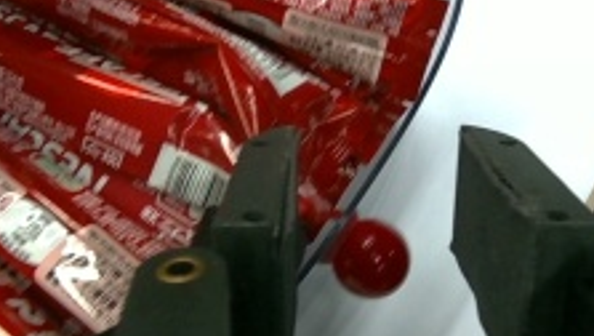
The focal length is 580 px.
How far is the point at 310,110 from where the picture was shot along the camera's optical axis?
0.137 m

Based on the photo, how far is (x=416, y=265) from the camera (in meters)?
0.160

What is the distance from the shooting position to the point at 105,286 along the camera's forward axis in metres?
0.108

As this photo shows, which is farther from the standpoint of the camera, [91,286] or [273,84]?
[273,84]

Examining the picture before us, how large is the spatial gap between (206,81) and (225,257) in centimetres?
6.7

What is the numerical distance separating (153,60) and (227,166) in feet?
0.114

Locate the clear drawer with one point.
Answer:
(430,14)

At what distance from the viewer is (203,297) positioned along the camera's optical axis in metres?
0.064

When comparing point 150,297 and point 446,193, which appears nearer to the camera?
point 150,297

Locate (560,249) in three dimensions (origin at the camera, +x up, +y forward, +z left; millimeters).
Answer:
(-10, 71, -33)

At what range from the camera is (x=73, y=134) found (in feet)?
0.413

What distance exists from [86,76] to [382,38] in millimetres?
66

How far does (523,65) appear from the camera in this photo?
189 millimetres

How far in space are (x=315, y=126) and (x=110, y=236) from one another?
51 millimetres

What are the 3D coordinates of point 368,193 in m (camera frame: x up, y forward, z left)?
(-0.007, 0.173, -0.022)

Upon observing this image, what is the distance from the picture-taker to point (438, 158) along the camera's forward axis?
176 mm

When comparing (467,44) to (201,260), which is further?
(467,44)

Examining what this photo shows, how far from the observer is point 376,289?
12.6cm

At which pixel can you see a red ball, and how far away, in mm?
(371, 257), 124 mm
